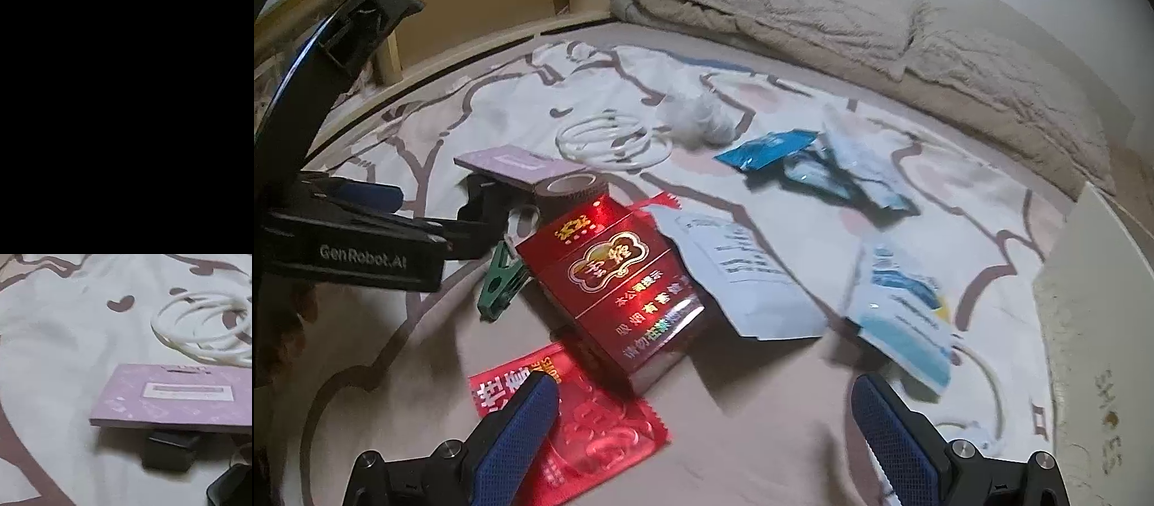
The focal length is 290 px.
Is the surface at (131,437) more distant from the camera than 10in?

no

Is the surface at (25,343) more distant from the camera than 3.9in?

yes

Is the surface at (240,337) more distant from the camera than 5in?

yes

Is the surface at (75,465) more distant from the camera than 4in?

yes

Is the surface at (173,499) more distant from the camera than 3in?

yes

